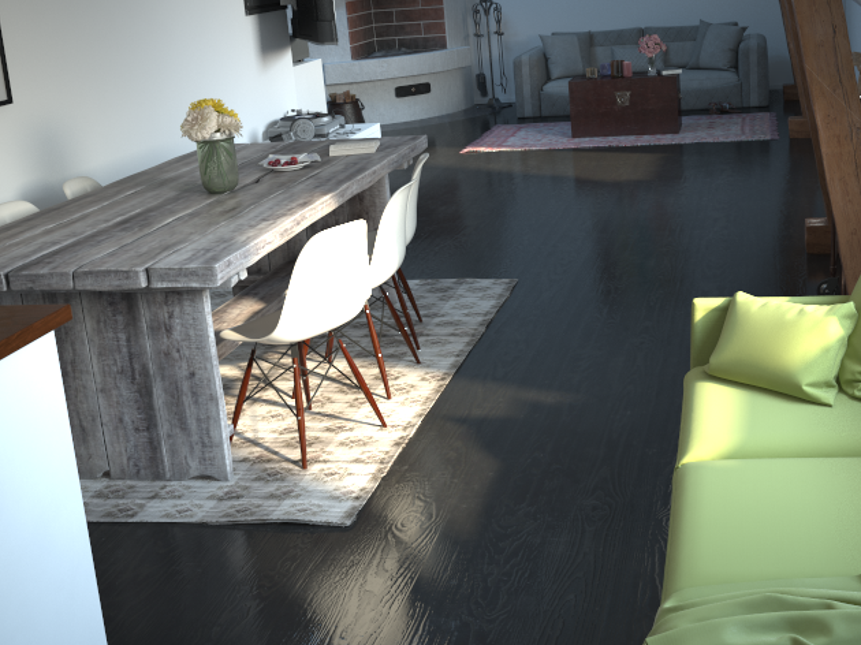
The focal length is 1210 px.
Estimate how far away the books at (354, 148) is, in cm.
552.8
